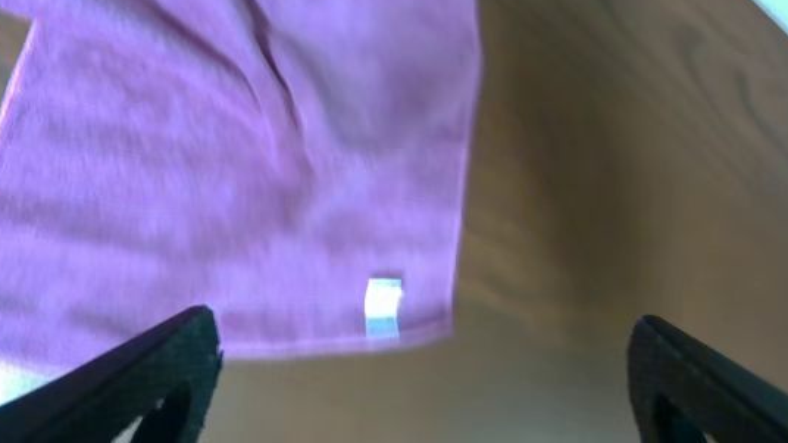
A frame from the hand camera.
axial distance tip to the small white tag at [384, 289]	17.7 centimetres
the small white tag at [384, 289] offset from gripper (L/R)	2.4 centimetres left
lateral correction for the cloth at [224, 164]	left
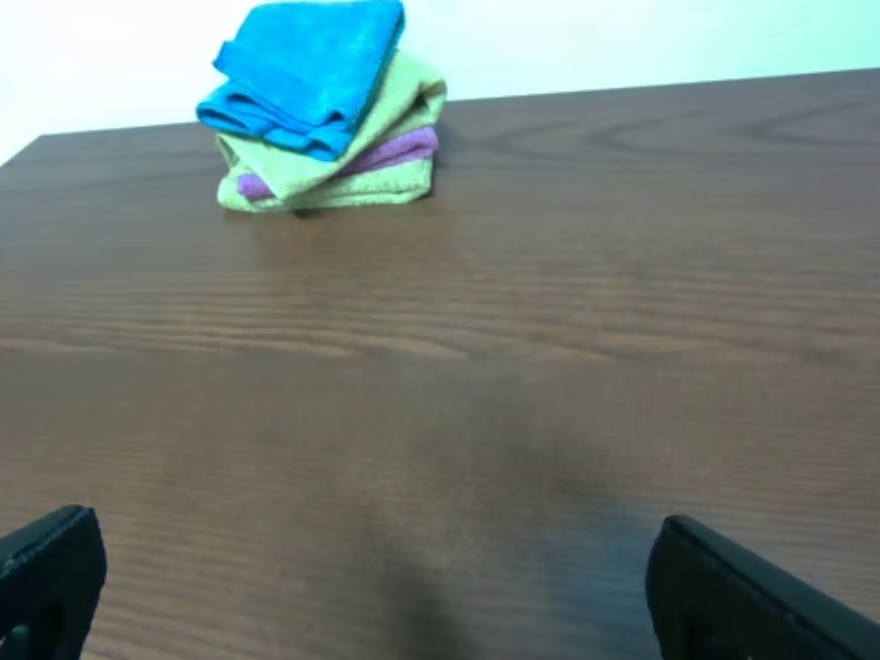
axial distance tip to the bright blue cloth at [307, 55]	40.7 centimetres
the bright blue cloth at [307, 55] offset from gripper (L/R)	4.8 centimetres left
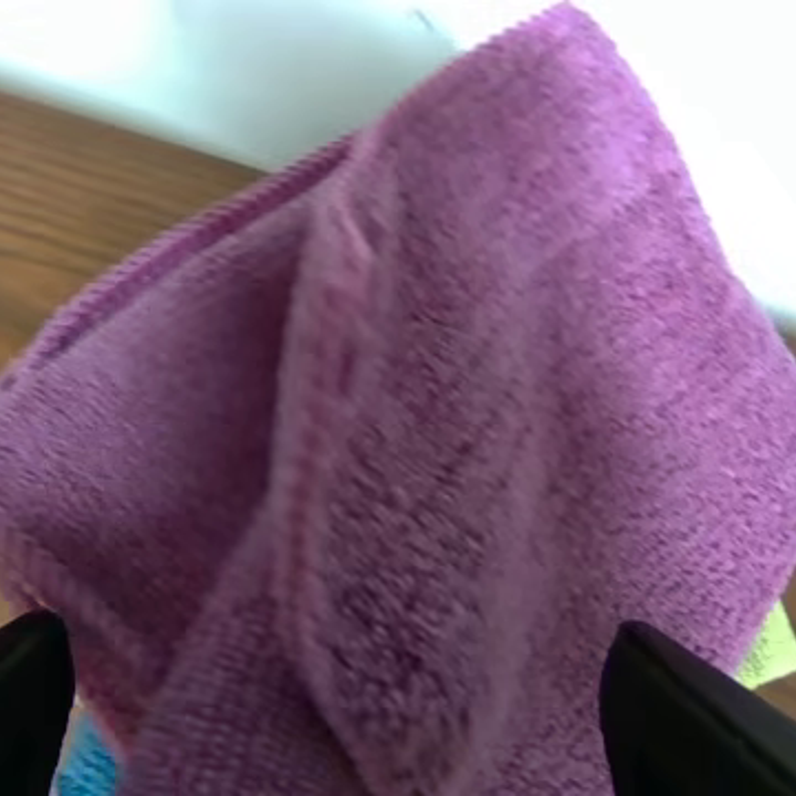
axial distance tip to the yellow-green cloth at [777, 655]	6.3 centimetres
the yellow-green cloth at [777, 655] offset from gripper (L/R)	11.3 centimetres right
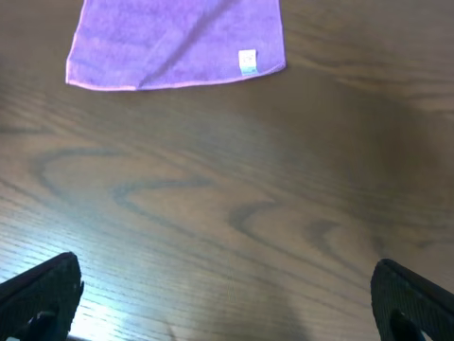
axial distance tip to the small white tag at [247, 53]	34.7 centimetres
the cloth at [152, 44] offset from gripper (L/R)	9.2 centimetres left
